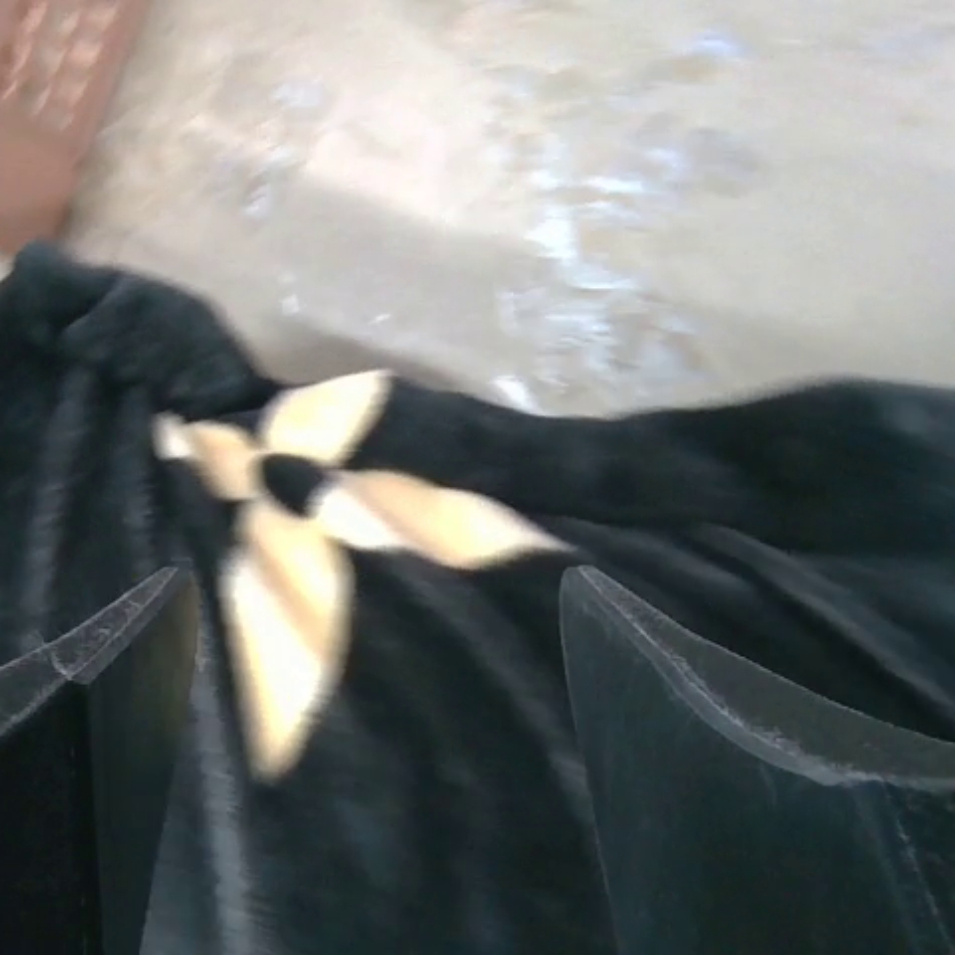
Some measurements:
the pillowcase at (363, 657) distance (gripper tips)	6.7 centimetres.
